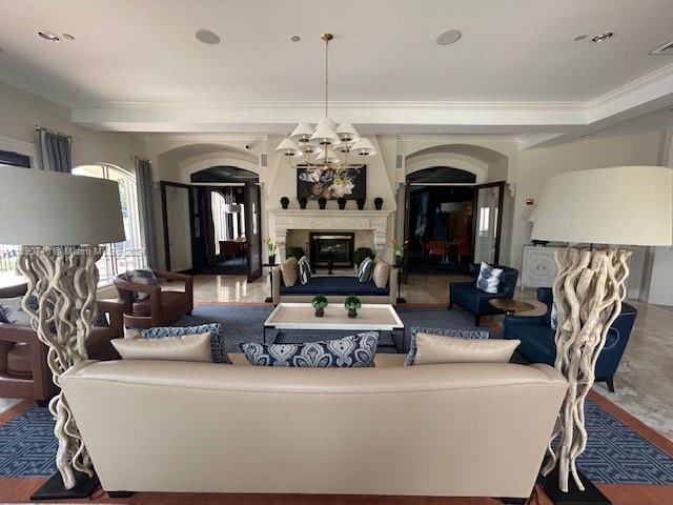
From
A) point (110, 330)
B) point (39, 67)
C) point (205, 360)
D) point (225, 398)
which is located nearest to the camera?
point (225, 398)

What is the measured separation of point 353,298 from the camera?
11.5ft

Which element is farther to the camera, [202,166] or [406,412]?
[202,166]

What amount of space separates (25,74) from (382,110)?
4.52 m

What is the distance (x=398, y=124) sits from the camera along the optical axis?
448 cm

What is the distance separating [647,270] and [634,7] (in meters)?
4.88

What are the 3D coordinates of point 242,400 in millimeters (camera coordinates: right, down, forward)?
(-407, 639, 1286)

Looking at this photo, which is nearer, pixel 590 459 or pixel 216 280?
pixel 590 459

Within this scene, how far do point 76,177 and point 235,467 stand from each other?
1592 mm

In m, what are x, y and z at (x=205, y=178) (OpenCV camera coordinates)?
(-3.42, -1.94, 7.77)

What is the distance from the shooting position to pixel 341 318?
133 inches

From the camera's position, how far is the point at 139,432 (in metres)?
1.38

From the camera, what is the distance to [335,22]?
2629mm

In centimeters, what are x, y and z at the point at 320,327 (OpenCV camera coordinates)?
(-17, 79, 314)

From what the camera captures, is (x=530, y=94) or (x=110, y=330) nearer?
(x=110, y=330)

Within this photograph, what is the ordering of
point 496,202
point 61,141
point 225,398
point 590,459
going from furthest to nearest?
point 496,202
point 61,141
point 590,459
point 225,398

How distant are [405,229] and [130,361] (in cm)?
576

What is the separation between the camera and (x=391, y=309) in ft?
11.9

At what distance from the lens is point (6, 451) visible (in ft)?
6.29

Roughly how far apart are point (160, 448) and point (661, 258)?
740 centimetres

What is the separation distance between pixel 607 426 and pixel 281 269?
3.89 meters

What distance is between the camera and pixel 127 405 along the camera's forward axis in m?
1.33

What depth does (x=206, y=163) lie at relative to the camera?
752cm
